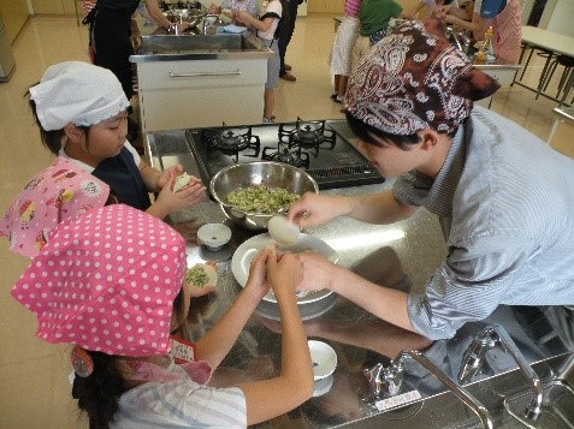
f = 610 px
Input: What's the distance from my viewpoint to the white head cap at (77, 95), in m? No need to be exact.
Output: It's roughly 1.39m from the lens.
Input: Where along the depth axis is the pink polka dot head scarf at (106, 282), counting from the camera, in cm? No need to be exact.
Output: Somewhere near 91cm.
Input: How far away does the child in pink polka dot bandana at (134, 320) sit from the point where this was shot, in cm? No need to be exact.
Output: 92cm from the camera.
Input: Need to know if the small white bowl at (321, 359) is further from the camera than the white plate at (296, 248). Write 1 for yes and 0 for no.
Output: 0
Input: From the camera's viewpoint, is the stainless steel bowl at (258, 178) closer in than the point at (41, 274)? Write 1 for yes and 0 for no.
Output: 0
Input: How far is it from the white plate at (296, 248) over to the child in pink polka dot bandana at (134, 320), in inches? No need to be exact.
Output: Around 20in, point to point.
